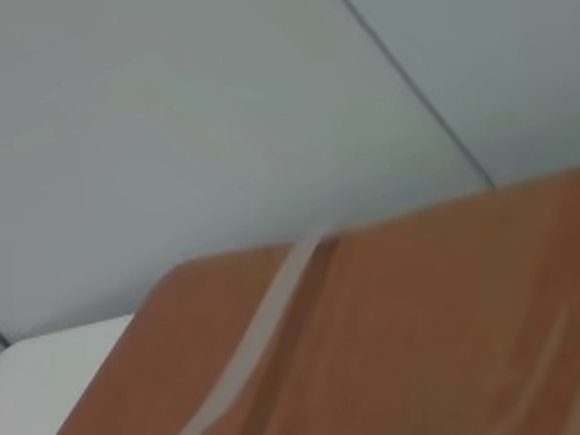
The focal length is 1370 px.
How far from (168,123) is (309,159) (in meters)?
0.089

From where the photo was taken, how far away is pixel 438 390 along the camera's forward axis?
1.141ft

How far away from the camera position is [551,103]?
0.662 meters

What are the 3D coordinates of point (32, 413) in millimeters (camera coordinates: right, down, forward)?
(-177, 135, 944)

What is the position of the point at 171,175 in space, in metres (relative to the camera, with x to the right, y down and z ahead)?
(-0.072, -0.025, 0.830)

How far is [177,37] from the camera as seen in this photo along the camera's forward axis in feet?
2.416

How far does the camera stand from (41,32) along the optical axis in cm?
78.1

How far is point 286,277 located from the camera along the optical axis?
0.448 meters

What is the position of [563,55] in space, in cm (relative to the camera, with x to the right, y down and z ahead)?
(12.4, -7.4, 63.8)

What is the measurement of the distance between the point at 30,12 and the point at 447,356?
0.482 meters

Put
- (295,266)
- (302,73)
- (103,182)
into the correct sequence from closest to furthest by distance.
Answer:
(295,266) → (302,73) → (103,182)

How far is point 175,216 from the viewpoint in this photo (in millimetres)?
859

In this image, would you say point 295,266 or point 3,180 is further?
point 3,180

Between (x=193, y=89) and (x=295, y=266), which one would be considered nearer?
(x=295, y=266)

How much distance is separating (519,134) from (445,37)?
6.5 cm

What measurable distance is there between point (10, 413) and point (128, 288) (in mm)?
128

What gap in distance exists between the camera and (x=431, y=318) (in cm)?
37.4

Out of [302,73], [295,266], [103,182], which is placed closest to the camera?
[295,266]

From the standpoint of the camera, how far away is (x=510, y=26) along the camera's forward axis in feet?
2.094

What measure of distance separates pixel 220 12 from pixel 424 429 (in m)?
0.409

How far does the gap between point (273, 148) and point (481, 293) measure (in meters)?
0.414

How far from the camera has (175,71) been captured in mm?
758

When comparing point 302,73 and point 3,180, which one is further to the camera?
point 3,180
